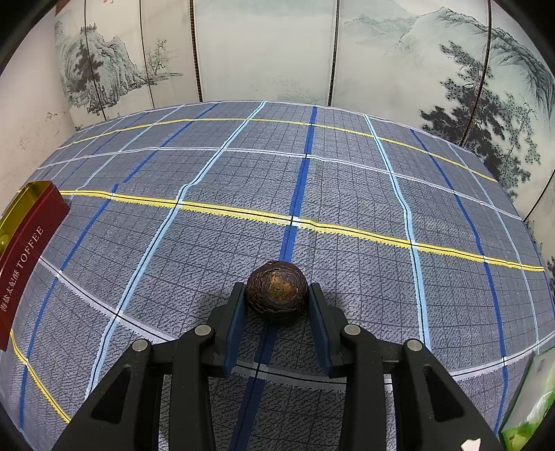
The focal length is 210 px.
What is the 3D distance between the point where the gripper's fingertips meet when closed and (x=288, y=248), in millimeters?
35

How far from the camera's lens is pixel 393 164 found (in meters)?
0.232

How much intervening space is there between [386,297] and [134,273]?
18.1 cm

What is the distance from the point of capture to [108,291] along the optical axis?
0.399ft

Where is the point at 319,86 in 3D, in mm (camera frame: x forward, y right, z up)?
(586, 149, 507)

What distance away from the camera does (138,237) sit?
0.510 ft

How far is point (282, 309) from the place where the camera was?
0.105 meters

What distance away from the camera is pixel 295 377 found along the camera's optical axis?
0.312ft

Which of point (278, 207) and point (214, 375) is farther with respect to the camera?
point (278, 207)

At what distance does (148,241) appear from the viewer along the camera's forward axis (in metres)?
0.153

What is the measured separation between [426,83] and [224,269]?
75.4 centimetres

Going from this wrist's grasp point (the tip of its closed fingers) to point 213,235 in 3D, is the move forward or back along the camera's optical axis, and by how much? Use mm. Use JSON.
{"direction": "forward", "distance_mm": 28}

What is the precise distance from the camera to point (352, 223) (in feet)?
0.543

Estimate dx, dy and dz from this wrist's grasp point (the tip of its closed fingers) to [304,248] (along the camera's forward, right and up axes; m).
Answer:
(0.021, 0.019, 0.027)

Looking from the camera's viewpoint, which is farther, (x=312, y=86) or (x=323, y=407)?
(x=312, y=86)

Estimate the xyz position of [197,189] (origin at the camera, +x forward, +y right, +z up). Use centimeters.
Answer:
(19.2, -7.5, 4.4)

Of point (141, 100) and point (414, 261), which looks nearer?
point (414, 261)

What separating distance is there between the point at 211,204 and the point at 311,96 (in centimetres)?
66.4

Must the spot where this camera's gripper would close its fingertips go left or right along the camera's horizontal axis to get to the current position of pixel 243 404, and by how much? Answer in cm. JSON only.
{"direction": "left", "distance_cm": 1.8}

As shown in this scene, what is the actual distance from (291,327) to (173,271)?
0.289 ft

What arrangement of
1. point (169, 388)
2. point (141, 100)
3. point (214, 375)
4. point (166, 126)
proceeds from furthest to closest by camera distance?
point (141, 100), point (166, 126), point (169, 388), point (214, 375)

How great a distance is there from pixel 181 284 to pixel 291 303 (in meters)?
0.076

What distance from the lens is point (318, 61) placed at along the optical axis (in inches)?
20.18

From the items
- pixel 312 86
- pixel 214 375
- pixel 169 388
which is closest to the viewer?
pixel 214 375

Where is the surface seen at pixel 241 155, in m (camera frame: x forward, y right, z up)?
(0.232, -0.039, 0.093)

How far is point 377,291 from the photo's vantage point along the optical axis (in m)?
0.128

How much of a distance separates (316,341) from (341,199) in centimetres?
13.4
